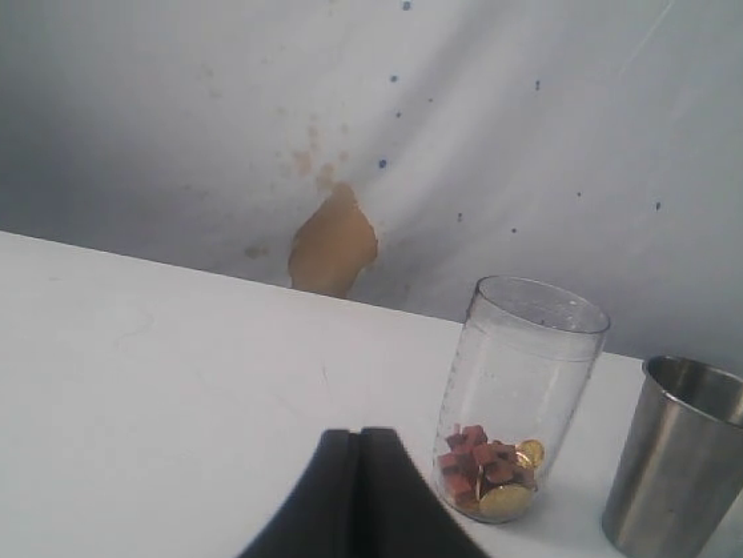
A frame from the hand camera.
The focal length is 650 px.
The left/right gap between the gripper fingers and the steel tumbler at (683, 461) measures 20.0 centimeters right.
The approach depth from the fingertips to the steel tumbler at (683, 461) is about 23.7 centimeters.
